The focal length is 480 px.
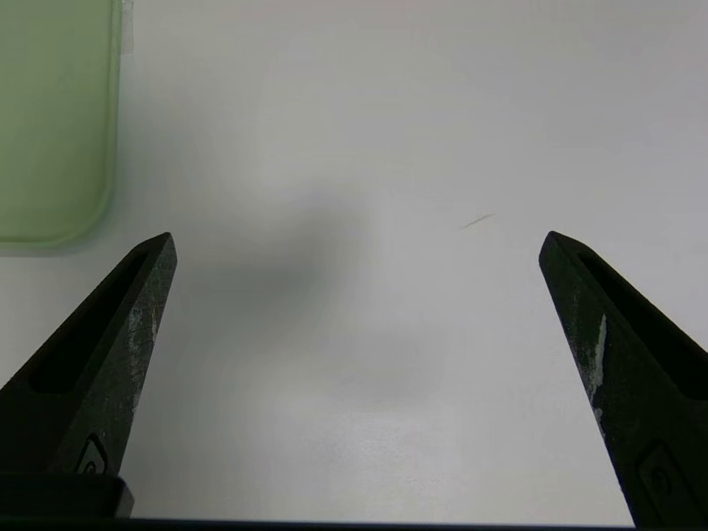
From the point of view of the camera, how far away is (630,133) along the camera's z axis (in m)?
0.299

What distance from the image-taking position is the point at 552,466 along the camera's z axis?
0.875 ft

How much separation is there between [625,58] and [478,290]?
0.568 feet

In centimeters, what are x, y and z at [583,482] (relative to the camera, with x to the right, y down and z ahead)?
(12.4, 11.8, 26.9)

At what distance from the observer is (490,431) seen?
0.864ft

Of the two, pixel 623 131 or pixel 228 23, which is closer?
pixel 228 23

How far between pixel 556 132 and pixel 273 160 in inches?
6.56

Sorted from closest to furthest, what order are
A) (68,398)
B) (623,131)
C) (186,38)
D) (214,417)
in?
1. (68,398)
2. (214,417)
3. (186,38)
4. (623,131)

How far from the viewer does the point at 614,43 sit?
0.305 meters

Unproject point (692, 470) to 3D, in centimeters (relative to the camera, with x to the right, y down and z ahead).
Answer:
(4.7, 2.9, 7.0)

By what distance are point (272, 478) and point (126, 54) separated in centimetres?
24.2

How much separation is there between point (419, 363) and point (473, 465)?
0.061 meters

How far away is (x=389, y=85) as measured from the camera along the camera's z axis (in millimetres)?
277

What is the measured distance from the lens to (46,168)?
0.784 feet

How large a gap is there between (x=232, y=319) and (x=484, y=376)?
13.9cm

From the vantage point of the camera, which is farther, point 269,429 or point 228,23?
point 228,23

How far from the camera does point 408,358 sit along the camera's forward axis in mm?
261

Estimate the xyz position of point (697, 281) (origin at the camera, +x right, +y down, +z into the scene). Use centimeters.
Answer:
(20.0, 0.9, 29.5)

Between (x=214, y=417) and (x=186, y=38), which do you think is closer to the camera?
(x=214, y=417)

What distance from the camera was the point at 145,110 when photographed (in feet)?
0.828

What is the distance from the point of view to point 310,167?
0.866 ft

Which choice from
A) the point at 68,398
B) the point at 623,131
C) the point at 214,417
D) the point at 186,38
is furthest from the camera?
the point at 623,131

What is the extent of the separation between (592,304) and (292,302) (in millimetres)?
176
